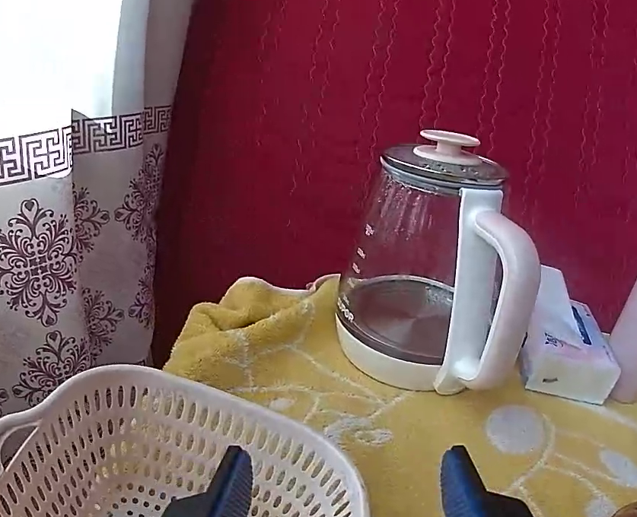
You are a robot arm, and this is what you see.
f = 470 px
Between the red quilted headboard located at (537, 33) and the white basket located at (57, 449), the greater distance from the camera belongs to the red quilted headboard.
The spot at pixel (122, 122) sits 604 mm from the camera.
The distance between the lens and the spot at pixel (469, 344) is 347 mm.
